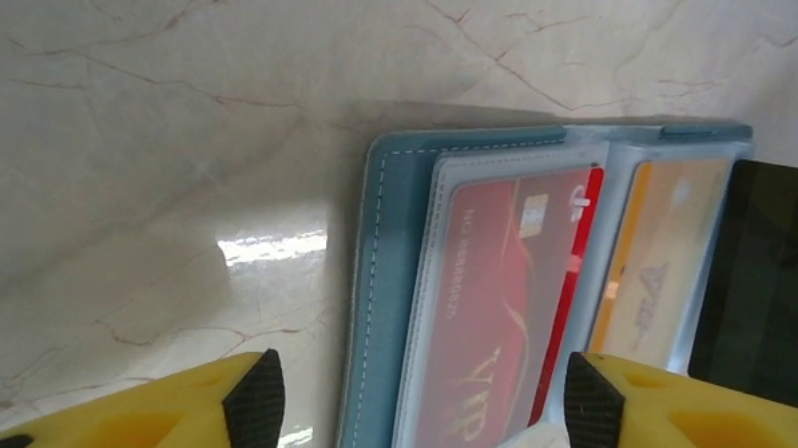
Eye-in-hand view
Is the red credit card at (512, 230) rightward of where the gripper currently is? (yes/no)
yes

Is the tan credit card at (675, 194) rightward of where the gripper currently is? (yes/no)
yes

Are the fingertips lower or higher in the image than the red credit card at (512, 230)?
lower

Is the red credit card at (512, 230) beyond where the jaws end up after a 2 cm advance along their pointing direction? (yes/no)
yes

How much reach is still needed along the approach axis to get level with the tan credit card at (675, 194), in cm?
7.4

